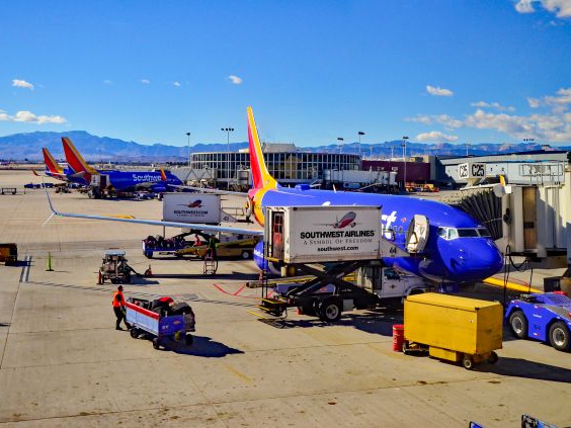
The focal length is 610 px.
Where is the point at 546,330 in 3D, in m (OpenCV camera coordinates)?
(9.08, 4.06, 21.48)

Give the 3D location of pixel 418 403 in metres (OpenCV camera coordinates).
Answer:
(3.42, 4.86, 15.80)

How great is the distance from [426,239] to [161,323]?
11385 mm

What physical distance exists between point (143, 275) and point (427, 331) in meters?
20.4

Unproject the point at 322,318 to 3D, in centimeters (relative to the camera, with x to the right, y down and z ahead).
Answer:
(150, 423, 2491)

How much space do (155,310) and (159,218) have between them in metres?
47.0

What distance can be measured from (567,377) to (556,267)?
12.5 metres

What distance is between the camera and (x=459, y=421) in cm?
1460

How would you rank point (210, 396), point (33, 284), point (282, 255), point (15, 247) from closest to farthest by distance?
point (210, 396) < point (282, 255) < point (33, 284) < point (15, 247)

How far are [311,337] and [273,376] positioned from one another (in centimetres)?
485

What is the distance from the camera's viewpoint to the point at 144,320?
21.2 meters

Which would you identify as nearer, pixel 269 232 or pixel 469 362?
pixel 469 362

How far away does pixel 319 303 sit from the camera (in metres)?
25.0

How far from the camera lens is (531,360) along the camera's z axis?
19.7 metres

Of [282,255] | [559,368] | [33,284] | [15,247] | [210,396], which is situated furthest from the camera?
[15,247]

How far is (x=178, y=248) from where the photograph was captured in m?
43.4

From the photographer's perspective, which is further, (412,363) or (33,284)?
(33,284)

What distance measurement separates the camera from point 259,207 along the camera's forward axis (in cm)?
4211

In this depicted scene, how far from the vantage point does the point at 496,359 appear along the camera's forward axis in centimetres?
1913

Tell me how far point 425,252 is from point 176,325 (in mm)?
10856

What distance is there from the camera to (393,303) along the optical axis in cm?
2644

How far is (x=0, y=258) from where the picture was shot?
3898cm

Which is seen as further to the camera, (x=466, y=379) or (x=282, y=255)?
(x=282, y=255)
